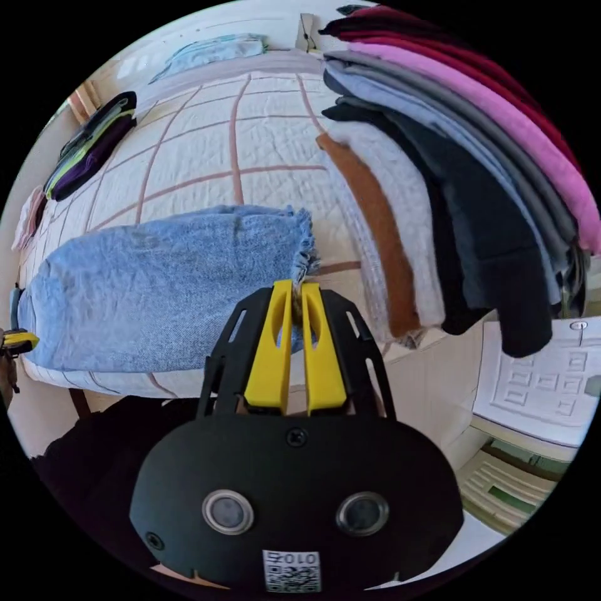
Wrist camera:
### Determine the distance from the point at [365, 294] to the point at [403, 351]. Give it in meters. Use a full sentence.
In the real scene, the point at [365, 294] and the point at [403, 351] are separated by 0.113 m, point to point.

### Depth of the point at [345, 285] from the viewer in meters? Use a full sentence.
From where the picture was taken, the point at [345, 285] is about 0.228 m away.

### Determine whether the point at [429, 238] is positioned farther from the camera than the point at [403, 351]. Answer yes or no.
no

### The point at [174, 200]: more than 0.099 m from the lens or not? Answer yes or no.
yes

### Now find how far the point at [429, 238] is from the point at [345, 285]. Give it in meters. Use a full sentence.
A straight line from the point at [345, 285] to the point at [429, 238] would be 0.125 m long.

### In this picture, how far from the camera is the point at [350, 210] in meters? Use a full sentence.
From the viewpoint of this photo, the point at [350, 210] is 0.214 m away.

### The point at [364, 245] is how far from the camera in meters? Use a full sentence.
The camera sees the point at [364, 245] at a depth of 0.207 m.

